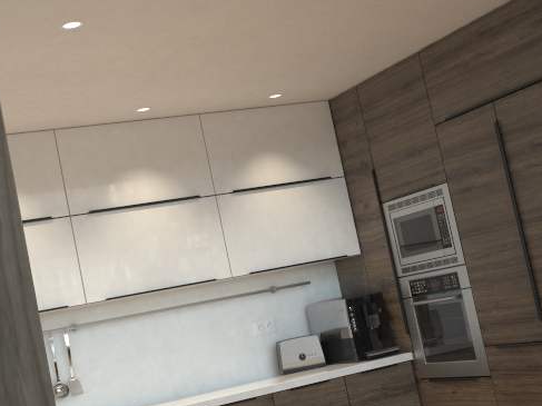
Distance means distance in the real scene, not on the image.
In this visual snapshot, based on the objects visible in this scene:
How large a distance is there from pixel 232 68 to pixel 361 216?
5.02 ft

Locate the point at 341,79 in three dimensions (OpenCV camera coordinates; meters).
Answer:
(0.38, -0.68, 5.52)

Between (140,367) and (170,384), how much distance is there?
0.20 m

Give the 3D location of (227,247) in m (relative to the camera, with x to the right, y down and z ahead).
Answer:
(-0.24, 0.25, 5.52)

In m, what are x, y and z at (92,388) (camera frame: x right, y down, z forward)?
(-0.98, 1.02, 5.34)

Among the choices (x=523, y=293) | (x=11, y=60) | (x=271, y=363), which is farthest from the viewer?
(x=271, y=363)

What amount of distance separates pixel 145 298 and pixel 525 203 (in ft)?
7.07

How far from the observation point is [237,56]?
4.53m

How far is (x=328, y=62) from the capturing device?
506 centimetres

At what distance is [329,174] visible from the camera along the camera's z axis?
5917 mm

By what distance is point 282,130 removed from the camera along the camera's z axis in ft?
19.1

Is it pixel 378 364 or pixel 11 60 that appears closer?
pixel 11 60

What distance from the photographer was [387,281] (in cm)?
572

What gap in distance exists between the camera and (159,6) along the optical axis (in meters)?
3.58

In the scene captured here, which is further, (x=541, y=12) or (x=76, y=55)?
(x=541, y=12)

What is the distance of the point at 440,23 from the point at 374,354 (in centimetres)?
188

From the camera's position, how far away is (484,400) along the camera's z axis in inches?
202

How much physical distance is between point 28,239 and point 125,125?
2.78 ft

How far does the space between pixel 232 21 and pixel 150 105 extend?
1253 mm

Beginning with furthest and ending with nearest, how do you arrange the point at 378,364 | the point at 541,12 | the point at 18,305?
the point at 378,364 → the point at 541,12 → the point at 18,305

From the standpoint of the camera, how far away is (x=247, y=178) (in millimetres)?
5661

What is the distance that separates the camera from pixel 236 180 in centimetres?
562
